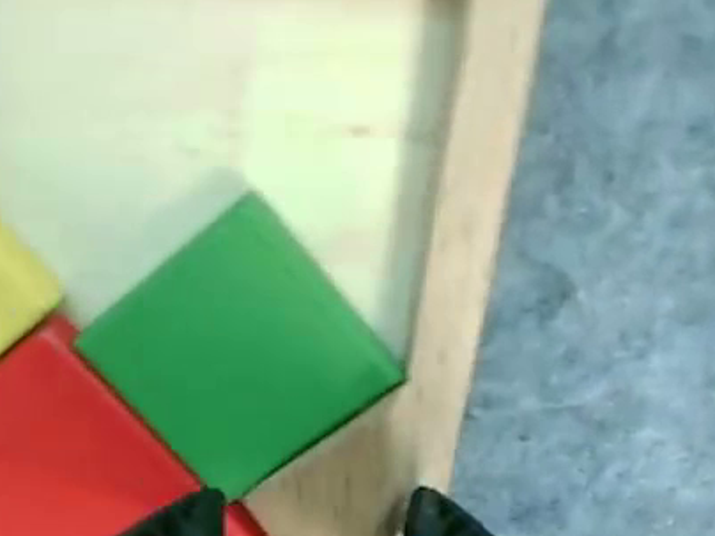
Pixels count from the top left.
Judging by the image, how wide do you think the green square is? around 0.035 metres
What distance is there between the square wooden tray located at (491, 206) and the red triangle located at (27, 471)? around 0.081 metres
